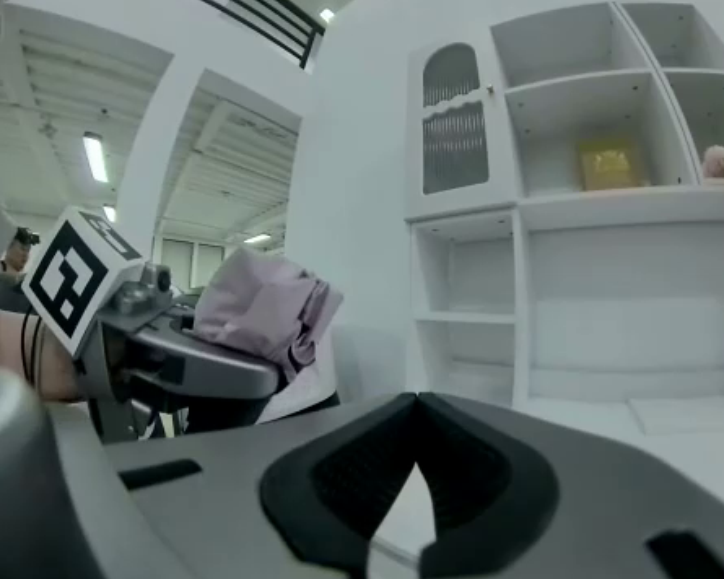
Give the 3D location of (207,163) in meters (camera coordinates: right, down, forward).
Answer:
(-1.840, -1.396, 2.519)

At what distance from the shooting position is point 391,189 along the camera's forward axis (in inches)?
38.61

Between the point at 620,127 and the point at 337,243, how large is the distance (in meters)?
1.21

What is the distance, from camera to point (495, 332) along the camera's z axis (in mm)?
669

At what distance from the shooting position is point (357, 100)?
1.18 meters

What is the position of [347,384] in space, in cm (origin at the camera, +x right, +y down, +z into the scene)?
(-7.8, 44.8, 114.5)

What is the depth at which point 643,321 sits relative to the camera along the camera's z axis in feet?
1.26

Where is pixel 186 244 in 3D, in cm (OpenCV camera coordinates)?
(-378.0, -88.3, 486.5)

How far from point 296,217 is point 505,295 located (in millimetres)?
1281

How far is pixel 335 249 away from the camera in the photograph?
3.991 feet

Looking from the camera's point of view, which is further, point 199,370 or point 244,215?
point 244,215

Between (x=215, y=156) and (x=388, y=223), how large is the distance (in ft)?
8.34

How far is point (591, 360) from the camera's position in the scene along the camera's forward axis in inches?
18.87

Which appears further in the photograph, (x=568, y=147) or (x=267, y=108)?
(x=267, y=108)

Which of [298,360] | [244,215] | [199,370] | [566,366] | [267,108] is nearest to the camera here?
[199,370]

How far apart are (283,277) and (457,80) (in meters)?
0.74

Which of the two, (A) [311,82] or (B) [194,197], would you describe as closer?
(A) [311,82]

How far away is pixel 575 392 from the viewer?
0.50 meters

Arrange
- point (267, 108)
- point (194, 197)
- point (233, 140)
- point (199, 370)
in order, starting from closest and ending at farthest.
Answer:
point (199, 370) < point (267, 108) < point (233, 140) < point (194, 197)

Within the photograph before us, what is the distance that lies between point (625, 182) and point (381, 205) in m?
0.87

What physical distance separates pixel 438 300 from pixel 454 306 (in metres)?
0.09

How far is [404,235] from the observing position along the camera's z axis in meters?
0.93

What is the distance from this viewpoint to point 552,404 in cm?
49.8
